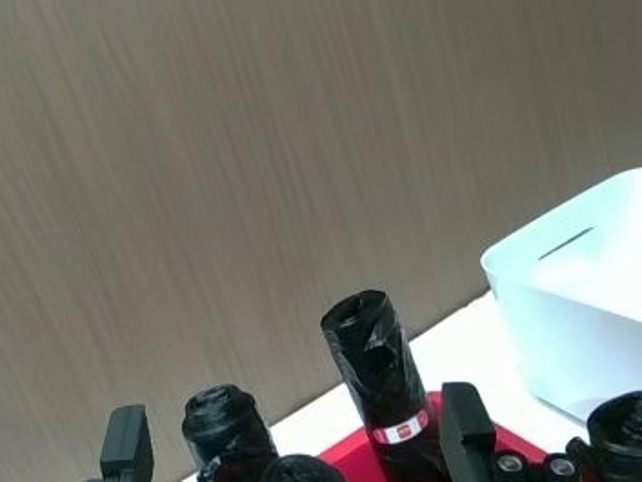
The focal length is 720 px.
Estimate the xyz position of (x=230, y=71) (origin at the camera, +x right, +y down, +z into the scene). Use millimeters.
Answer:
(-72, -133, 552)

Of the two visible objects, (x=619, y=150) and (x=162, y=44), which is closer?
(x=162, y=44)

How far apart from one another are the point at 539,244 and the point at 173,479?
13.72 inches

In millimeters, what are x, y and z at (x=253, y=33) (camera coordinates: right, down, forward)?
(-53, -164, 555)

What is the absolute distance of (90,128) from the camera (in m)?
0.505

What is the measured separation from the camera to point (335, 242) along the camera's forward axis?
0.632 meters

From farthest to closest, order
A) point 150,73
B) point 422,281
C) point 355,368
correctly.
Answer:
point 422,281, point 150,73, point 355,368

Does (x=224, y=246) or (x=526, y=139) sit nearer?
(x=224, y=246)

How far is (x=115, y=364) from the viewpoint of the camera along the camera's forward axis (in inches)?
21.61

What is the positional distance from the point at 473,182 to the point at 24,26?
1.405ft

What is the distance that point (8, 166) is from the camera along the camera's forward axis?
18.93 inches

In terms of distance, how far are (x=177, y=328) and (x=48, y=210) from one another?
0.140 meters

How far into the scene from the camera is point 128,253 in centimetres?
53.7

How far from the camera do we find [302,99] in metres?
0.588

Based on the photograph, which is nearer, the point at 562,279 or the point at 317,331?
the point at 562,279

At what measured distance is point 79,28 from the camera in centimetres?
48.7

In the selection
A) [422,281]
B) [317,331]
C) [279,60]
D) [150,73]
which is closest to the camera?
[150,73]

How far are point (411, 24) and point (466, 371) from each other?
30.4 cm

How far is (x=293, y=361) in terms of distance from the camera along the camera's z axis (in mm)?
633

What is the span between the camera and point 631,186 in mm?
612

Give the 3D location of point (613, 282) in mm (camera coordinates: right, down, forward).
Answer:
(243, 34, 622)

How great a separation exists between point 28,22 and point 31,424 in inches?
11.46

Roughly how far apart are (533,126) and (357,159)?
209 millimetres
